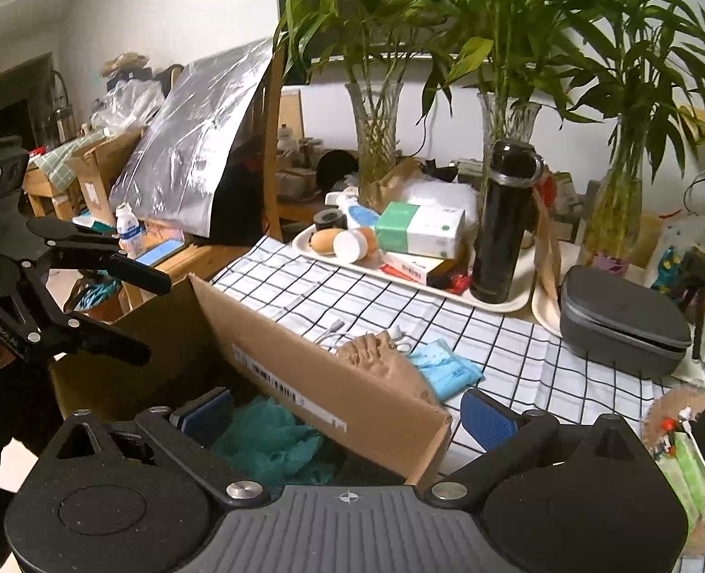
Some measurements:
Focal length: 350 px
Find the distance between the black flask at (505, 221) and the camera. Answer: 432mm.
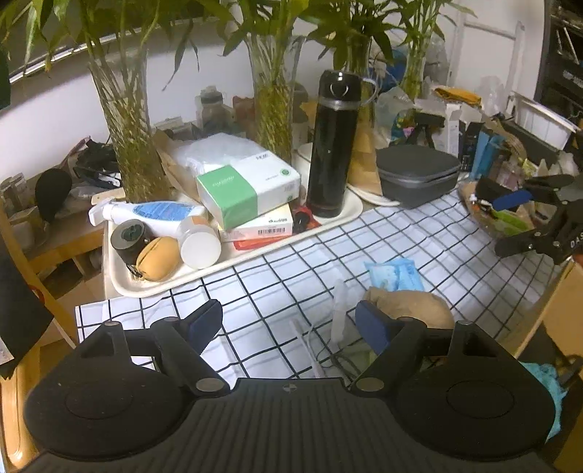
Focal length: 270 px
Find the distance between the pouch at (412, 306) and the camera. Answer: 285mm.
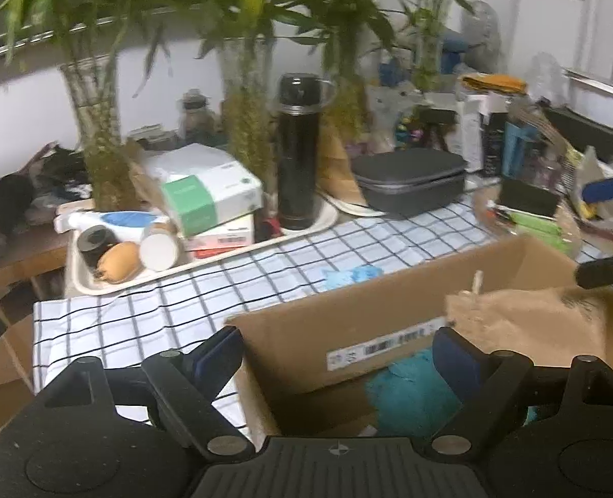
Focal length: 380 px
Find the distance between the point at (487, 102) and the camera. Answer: 705mm.
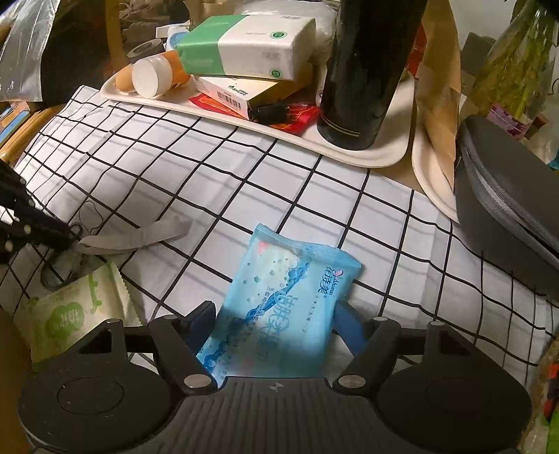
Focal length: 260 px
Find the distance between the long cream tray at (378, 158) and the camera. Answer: 231mm.
